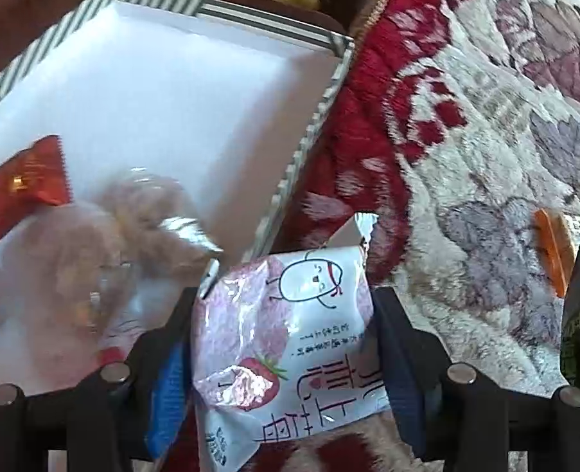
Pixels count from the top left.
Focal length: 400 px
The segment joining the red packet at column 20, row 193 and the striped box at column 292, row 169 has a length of 5.9in.
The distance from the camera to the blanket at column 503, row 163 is 11.0in.
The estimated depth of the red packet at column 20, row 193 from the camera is 7.0in.
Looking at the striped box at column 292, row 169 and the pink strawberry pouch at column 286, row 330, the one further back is the striped box.
